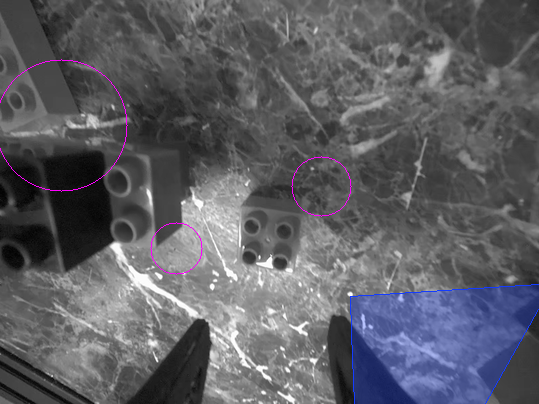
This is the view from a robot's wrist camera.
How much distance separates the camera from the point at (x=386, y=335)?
Depth: 14.6 centimeters.

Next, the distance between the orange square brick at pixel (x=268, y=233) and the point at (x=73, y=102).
Approximately 13.3 centimeters.

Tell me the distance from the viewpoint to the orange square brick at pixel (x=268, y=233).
Looks like 11.7 centimeters.

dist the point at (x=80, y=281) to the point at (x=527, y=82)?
It's about 28.7 centimeters.

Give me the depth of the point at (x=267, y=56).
Looks like 11.2 centimeters.

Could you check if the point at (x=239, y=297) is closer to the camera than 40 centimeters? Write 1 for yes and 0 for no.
1

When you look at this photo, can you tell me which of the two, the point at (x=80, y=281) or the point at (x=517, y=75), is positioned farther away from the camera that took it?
The point at (x=80, y=281) is farther.

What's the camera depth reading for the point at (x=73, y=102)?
Roughly 13.1 centimeters.

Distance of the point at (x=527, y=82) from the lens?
About 10.0 centimeters from the camera.

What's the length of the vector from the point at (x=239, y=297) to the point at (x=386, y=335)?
Approximately 9.9 centimeters.

